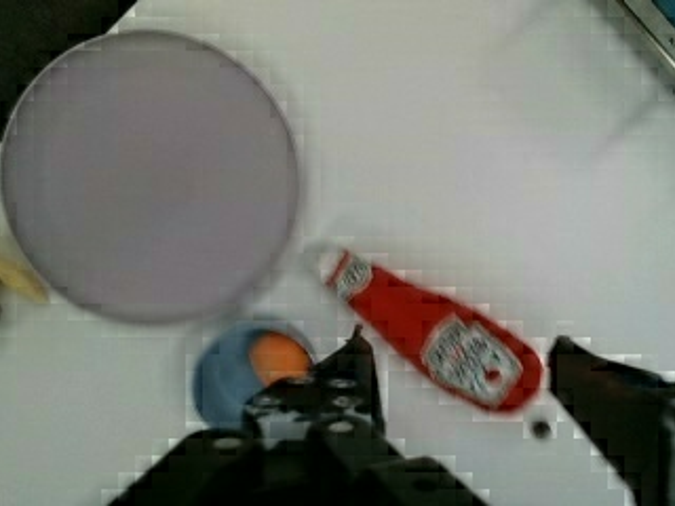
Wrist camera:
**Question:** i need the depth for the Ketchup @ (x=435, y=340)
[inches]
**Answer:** 20.1 inches

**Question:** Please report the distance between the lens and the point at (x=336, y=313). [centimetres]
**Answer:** 57.2 centimetres

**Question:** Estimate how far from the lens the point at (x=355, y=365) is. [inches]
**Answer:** 5.6 inches

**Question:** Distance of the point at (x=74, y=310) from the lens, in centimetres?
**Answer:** 56.7 centimetres

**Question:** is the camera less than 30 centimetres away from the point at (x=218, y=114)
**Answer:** no

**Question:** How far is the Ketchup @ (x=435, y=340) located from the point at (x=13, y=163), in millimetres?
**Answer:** 364 millimetres

